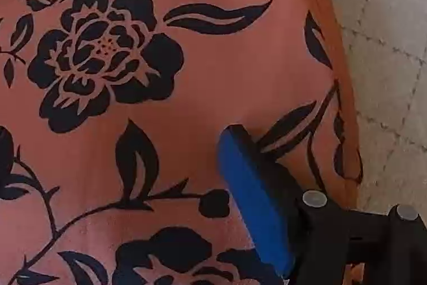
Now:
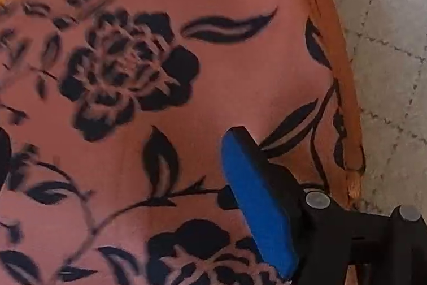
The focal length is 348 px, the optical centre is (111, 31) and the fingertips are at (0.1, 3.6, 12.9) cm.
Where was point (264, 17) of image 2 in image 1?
[258, 7]
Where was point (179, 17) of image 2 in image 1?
[163, 3]
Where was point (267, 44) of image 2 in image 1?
[261, 37]
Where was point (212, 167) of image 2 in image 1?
[197, 168]
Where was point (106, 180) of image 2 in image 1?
[73, 176]
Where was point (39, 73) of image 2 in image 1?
[8, 56]
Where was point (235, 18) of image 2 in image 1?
[226, 7]
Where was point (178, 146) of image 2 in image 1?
[157, 143]
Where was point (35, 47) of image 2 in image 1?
[7, 28]
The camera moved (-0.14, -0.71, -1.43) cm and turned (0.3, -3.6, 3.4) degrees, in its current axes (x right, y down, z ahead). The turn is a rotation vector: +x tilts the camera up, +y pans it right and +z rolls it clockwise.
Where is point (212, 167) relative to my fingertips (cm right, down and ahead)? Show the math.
Same point in image 1: (197, 168)
Lens distortion: too large to triangulate
Depth ≈ 11.9 cm
Right of the camera ≈ 3.8 cm
Down from the camera ≈ 5.1 cm
Offset = (right, down, depth) − fingertips = (3.8, 5.1, 11.9) − (0.1, 3.6, 12.9) = (3.7, 1.5, -1.0) cm
If I closed now, would that point be between the fingertips? maybe
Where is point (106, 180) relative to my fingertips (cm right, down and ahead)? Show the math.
Same point in image 1: (73, 176)
Lens distortion: too large to triangulate
Depth ≈ 13.4 cm
Right of the camera ≈ -0.2 cm
Down from the camera ≈ 6.1 cm
Offset = (right, down, depth) − fingertips = (-0.2, 6.1, 13.4) − (0.1, 3.6, 12.9) = (-0.3, 2.5, 0.5) cm
If I closed now, would that point be between the fingertips? no
